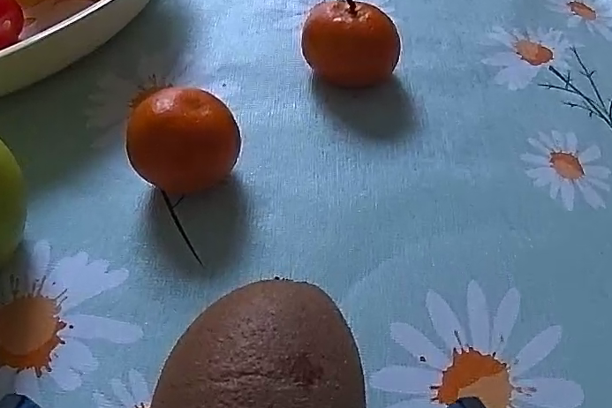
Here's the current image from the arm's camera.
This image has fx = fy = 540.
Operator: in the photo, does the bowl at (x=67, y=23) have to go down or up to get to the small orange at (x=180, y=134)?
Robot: down
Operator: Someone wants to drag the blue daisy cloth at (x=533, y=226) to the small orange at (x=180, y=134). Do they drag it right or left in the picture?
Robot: left
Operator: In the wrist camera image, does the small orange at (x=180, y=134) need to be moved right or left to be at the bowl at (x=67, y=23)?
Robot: left
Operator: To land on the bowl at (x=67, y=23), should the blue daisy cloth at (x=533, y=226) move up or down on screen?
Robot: up
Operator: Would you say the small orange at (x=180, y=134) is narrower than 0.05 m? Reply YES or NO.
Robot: YES
